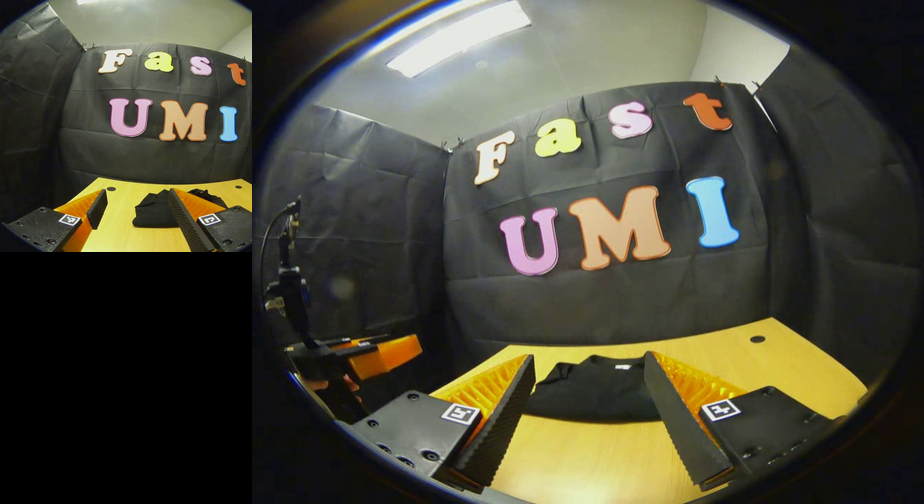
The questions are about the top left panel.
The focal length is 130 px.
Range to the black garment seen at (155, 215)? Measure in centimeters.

around 36.5 cm

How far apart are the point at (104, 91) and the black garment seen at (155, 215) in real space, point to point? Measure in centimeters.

around 96.2 cm

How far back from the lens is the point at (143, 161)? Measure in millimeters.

around 792 mm

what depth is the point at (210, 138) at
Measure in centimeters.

around 69.9 cm

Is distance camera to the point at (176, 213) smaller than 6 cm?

no

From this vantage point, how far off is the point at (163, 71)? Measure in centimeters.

around 85.2 cm

